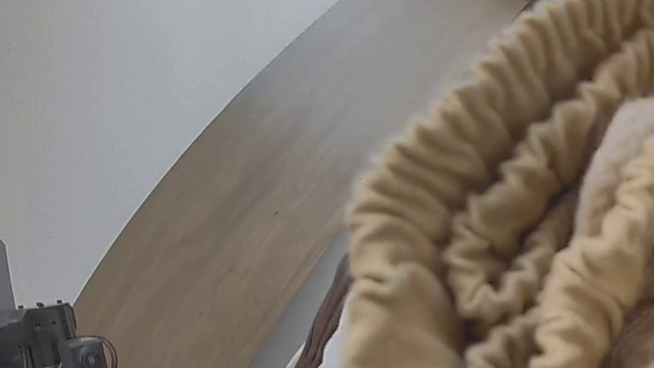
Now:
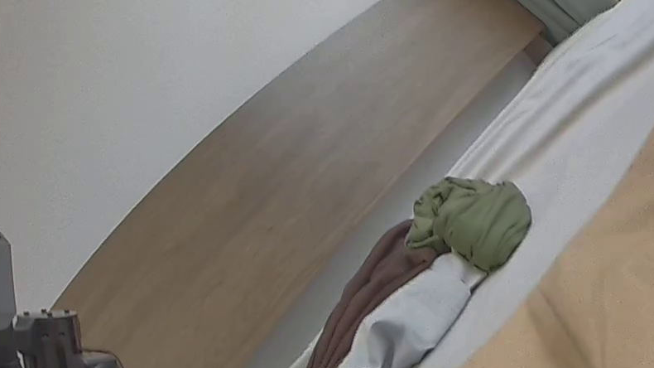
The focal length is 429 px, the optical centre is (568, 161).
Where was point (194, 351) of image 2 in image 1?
[210, 338]
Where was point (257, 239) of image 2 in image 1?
[263, 223]
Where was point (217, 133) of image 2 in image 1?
[216, 122]
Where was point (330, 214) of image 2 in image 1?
[334, 193]
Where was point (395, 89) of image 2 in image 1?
[390, 63]
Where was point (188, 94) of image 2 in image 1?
[186, 88]
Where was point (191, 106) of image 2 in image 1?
[190, 99]
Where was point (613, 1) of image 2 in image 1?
out of view
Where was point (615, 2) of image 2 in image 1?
out of view
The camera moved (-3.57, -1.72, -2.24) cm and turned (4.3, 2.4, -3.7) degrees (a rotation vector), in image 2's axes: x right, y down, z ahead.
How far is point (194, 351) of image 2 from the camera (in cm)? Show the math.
Match in image 1: (210, 338)
Lens distortion: too large to triangulate
Depth by eye: about 64.2 cm
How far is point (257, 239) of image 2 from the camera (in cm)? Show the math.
Match in image 1: (263, 223)
Lens distortion: too large to triangulate
Depth by eye: about 78.3 cm
